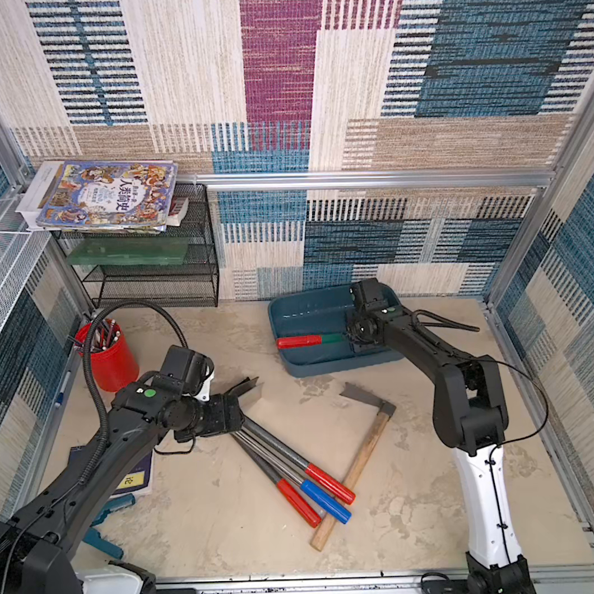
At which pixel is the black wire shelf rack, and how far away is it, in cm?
(112, 286), 121.1 cm
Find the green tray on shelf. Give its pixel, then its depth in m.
(88, 250), 1.010 m
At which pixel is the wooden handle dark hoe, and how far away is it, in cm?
(386, 409), 98.5 cm
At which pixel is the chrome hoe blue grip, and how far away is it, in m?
(325, 501), 0.824 m
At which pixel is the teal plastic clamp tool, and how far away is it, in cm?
(93, 536), 82.0 cm
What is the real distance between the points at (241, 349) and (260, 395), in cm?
15.0
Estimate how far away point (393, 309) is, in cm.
82.8
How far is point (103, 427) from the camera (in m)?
0.515
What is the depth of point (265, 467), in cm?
89.5
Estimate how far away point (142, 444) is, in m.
0.532
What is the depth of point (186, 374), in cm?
64.8
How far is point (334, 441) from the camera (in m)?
0.968
